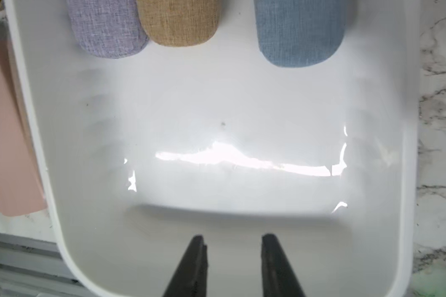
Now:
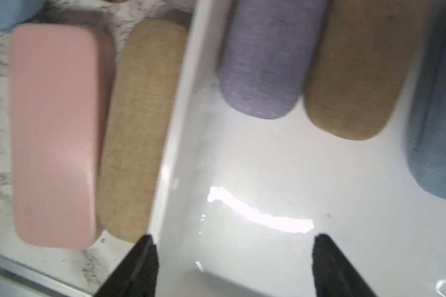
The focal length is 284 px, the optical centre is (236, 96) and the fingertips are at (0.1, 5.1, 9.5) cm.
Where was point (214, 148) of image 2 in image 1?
[113, 98]
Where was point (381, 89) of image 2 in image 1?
out of view
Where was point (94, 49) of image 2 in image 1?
out of view
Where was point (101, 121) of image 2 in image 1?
[15, 105]
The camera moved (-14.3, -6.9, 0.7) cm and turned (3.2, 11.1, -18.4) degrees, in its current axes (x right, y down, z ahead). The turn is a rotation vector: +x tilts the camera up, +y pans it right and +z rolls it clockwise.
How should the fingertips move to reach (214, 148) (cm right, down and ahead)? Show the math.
Match in image 1: (113, 98)
Lens distortion: small
Corrected for the turn = (113, 98) rotated by (-3.2, -11.1, 18.4) degrees = (46, 62)
Disparity in x = 46 − 214 = -168 px
Pixels from centre = 46 − 236 = -190 px
Depth = (focal length × move right − pixels from centre × move ahead) / disparity = (284 × (-14.3) − (-190) × 0.7) / (-168) = (-4061.2 − (-133)) / (-168) = -3928.2 / (-168) = 23.4 cm
Right of the camera ≈ -1.7 cm
Down from the camera ≈ 4.0 cm
Offset = (right, down, depth) − fingertips = (-1.7, 4.0, 23.4) − (0.1, 5.1, 9.5) = (-1.8, -1.1, 13.9) cm
Between the fingers? no
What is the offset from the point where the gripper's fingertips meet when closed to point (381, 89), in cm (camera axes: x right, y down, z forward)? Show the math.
Match in image 1: out of view, so can't triangulate
Estimated depth ≈ 18.6 cm
Right of the camera = (x − centre x) × depth / focal length = (381 − 236) × 18.6 / 284 = 9.5 cm
Down from the camera = (y − centre y) × depth / focal length = (89 − 96) × 18.6 / 284 = -0.5 cm
Offset = (right, down, depth) − fingertips = (9.5, -0.5, 18.6) − (0.1, 5.1, 9.5) = (9.4, -5.6, 9.1) cm
Between the fingers? no
